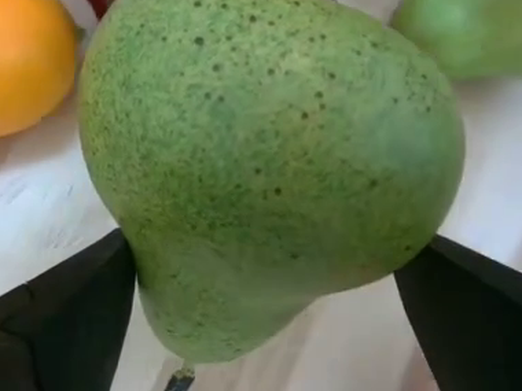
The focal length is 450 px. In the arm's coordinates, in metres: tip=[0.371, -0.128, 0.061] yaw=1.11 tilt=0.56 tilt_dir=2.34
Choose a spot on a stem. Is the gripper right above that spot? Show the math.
Stem: pixel (176, 387)
Spot straight below the gripper: (262, 248)
Offset right in the image ≈ -0.014 m
Offset up in the image ≈ -0.050 m
Image right, in the arm's axes = (cos(yaw), sin(yaw)) = (cos(1.11), sin(1.11)) = (0.445, 0.896)
Image up, in the arm's axes = (-sin(yaw), cos(yaw)) = (-0.896, 0.445)
Move = offset right × image right + offset up × image up = -0.014 × (0.445, 0.896) + (-0.050) × (-0.896, 0.445) = (0.039, -0.035) m
Target = tip + move = (0.371, -0.128) + (0.039, -0.035) = (0.410, -0.163) m
Length of the move = √(0.039² + (-0.035)²) = 0.052 m
Lined up (within 0.02 m)? 0.052 ≥ 0.02, so no
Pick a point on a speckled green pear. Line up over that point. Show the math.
Speckled green pear: pixel (271, 137)
Spot straight below the gripper: (262, 248)
Offset right in the image ≈ -0.012 m (measured parallel to the ground, though from here the point appears right of the landing spot)
Offset up in the image ≈ 0.016 m
Image right, in the arm's axes = (cos(yaw), sin(yaw)) = (cos(1.11), sin(1.11)) = (0.445, 0.896)
Image up, in the arm's axes = (-sin(yaw), cos(yaw)) = (-0.896, 0.445)
Move = offset right × image right + offset up × image up = -0.012 × (0.445, 0.896) + 0.016 × (-0.896, 0.445) = (-0.020, -0.004) m
Target = tip + move = (0.371, -0.128) + (-0.020, -0.004) = (0.351, -0.132) m
Length of the move = √((-0.020)² + (-0.004)²) = 0.02040 m
Lined up to begin with (within 0.02 m)? 0.02040 ≥ 0.02, so no
